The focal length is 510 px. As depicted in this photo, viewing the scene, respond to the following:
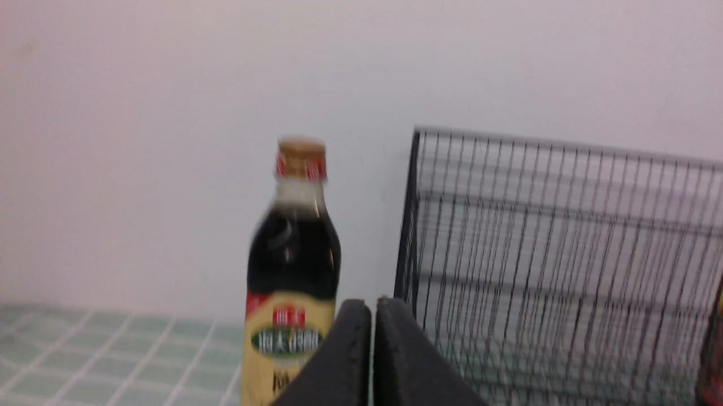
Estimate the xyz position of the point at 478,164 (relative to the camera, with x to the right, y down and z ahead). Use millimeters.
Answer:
(126, -50, 562)

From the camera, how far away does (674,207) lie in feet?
1.871

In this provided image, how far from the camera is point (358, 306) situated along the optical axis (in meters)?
0.108

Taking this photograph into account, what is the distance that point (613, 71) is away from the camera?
53.8cm

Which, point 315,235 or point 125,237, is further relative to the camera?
point 125,237

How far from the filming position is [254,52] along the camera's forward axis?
0.533 m

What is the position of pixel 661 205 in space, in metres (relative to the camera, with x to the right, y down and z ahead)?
(0.331, -0.004, 0.570)

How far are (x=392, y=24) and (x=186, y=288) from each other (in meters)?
0.375

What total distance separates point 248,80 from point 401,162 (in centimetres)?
18.4

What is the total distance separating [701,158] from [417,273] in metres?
0.334

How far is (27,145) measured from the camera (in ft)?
1.824

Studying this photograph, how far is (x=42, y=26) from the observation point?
524mm

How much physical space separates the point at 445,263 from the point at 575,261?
0.148 metres

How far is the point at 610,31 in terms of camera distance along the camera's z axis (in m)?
0.528

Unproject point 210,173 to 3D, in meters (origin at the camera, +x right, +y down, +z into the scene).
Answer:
(-0.169, -0.039, 0.564)

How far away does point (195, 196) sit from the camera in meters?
0.571

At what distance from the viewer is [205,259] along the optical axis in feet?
1.924

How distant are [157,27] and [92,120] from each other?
0.405 ft

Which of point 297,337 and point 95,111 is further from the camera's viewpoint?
point 95,111

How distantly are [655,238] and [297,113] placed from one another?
422mm

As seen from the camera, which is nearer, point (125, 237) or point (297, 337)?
point (297, 337)
